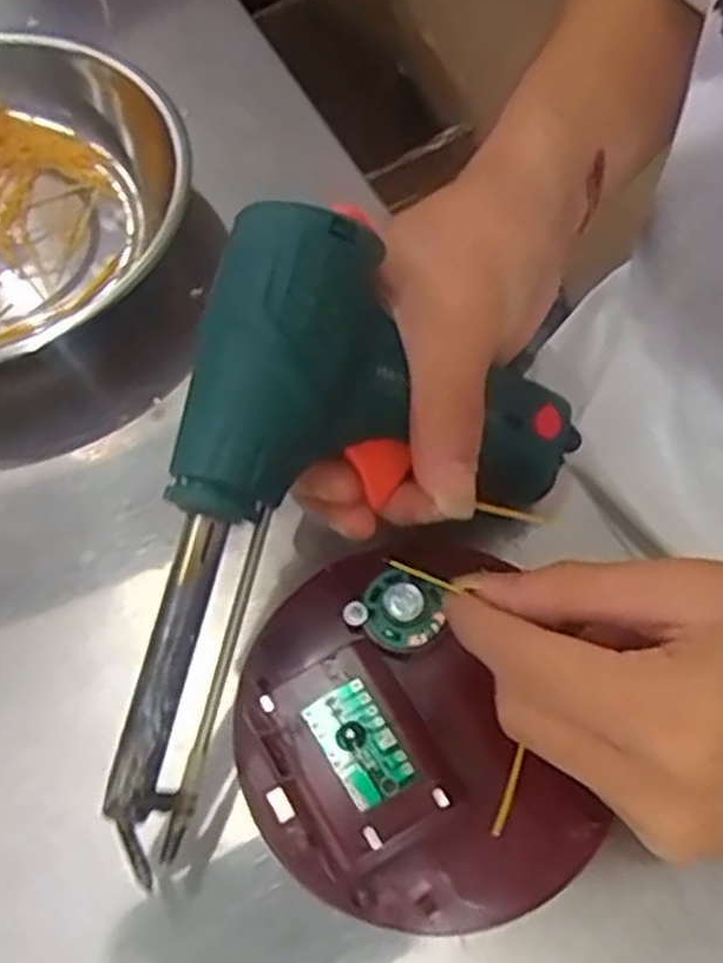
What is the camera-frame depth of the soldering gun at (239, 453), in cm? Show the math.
Edge pixels: (565, 400), (121, 847)
Physical size across the line of sight ~ 19.8 cm
Size in pixels = sqrt((565 - 121)**2 + (847 - 400)**2) = 630 px
Focal length ~ 880 px
Distance = focal length * physical size / size in pixels = 880 * 19.8 / 630 = 27.7 cm
